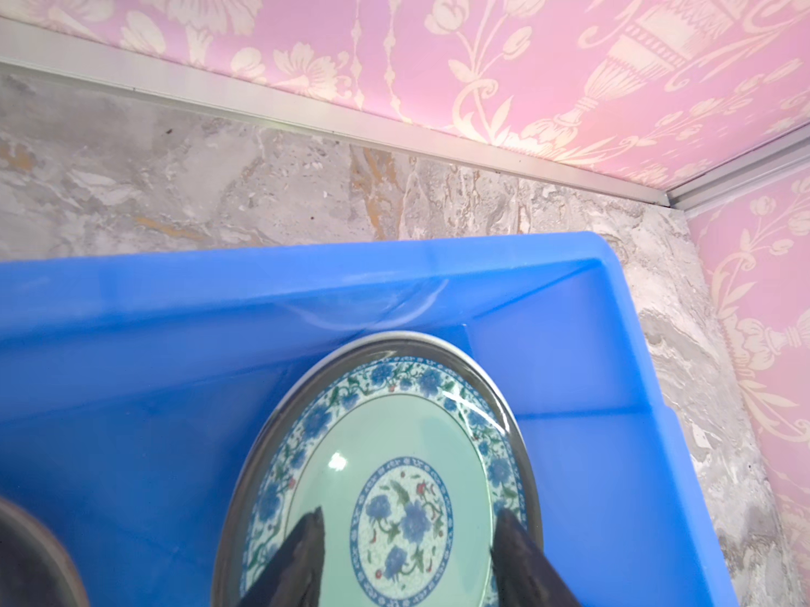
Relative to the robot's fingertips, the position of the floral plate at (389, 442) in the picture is higher.
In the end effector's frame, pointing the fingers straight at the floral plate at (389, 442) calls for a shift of 0.7 centimeters to the left and 3.1 centimeters down.
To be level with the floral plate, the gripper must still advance 6.3 centimeters.
